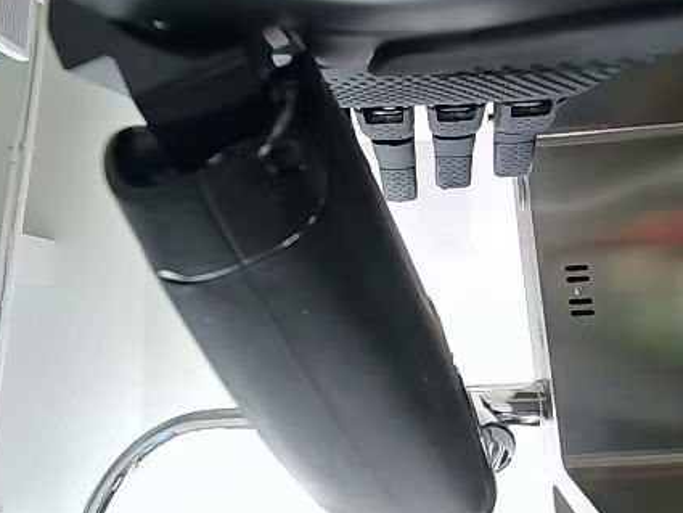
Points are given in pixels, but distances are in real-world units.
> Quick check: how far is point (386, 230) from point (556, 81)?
4.4 cm
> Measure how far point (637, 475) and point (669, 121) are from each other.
27.6 cm
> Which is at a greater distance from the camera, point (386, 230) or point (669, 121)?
point (669, 121)
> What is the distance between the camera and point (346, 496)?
7.4 cm
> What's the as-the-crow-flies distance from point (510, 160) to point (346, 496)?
12.5 cm
